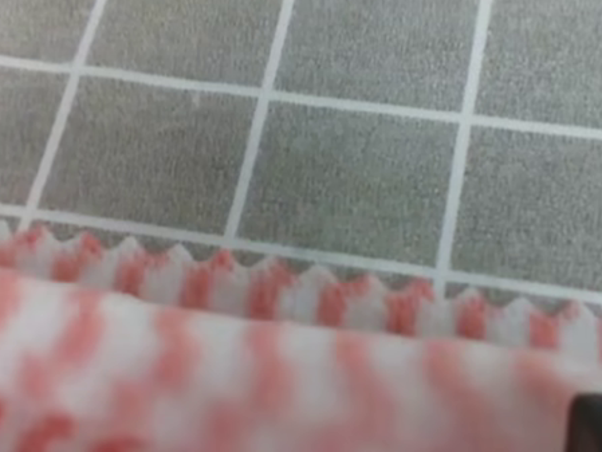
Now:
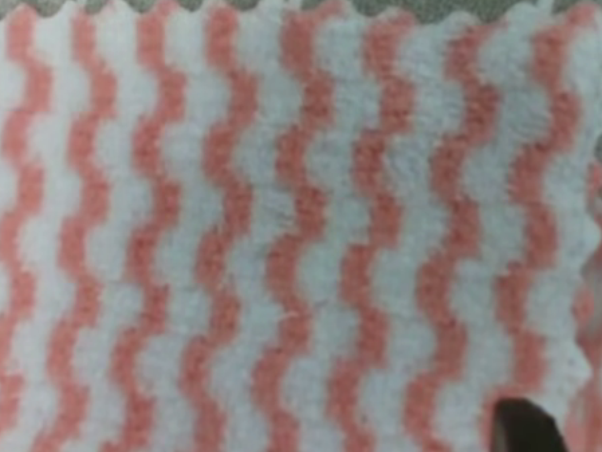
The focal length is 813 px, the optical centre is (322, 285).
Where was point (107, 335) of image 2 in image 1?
[74, 449]
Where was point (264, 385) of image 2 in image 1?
out of view
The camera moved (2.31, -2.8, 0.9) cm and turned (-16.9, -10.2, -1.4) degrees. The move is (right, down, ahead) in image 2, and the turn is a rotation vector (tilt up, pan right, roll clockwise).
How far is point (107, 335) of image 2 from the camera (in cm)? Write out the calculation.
Same point in image 1: (74, 449)
Lens distortion: small
Corrected for the turn = (74, 449) rotated by (16.9, 10.2, 1.4) degrees = (228, 201)
Disparity in y = 201 - 335 = -134 px
Pixels from centre = 201 - 285 = -84 px
Depth = (focal length * move down - pixels from centre * move ahead) / disparity = (813 * (-2.8) - (-84) * 0.9) / (-134) = (-2276.4 - (-75.6)) / (-134) = -2200.8 / (-134) = 16.4 cm
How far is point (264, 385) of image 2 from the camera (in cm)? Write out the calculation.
Same point in image 1: out of view, so can't triangulate
Estimated depth: about 15.4 cm
